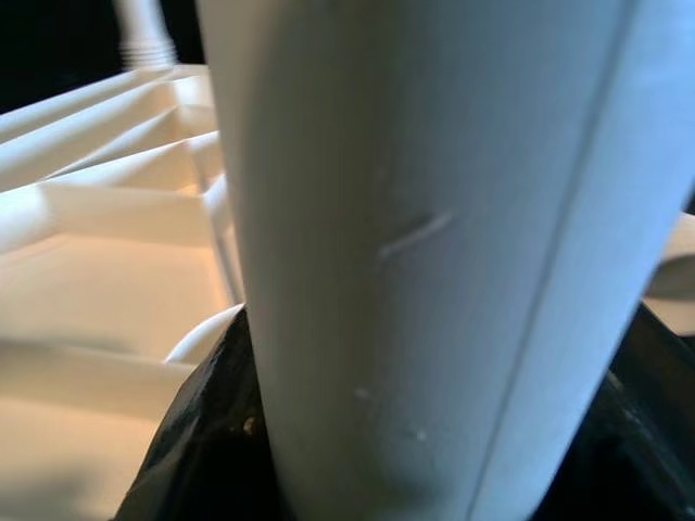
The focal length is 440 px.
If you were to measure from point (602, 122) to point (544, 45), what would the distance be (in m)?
0.011

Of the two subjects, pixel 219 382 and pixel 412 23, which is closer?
pixel 412 23

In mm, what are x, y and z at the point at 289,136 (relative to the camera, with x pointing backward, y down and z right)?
(-51, -14, -7)

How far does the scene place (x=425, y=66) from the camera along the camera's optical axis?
4.4cm

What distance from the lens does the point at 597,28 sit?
4.2cm

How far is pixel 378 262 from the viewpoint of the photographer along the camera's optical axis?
0.053 m

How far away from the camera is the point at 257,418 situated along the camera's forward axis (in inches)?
2.33

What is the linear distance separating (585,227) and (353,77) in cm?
3.2

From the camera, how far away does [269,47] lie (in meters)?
0.047

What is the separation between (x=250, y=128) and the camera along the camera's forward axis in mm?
53

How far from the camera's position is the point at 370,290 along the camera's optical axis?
0.180ft

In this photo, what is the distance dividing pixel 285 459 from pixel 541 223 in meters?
0.045

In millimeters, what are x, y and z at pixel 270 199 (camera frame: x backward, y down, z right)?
(-55, -7, -9)

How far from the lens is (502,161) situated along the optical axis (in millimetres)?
47

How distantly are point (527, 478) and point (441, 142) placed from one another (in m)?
0.043

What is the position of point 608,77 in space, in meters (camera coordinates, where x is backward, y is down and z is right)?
(-0.044, -0.018, 0.027)

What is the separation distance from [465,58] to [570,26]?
0.010 m

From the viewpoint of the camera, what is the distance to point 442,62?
0.044m

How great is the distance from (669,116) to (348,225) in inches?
1.45
